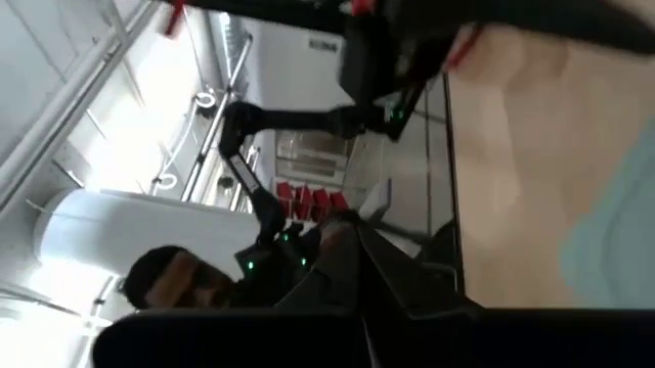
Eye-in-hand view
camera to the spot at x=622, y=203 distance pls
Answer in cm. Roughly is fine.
It's about 20 cm away.
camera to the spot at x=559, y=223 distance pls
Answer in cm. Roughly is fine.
It's about 25 cm away.
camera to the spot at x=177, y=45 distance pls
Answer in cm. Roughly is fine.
It's about 335 cm away.
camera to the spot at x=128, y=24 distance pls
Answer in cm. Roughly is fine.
It's about 250 cm away.
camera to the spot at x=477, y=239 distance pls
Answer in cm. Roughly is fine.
It's about 36 cm away.
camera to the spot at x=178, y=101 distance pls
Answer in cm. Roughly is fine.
It's about 356 cm away.
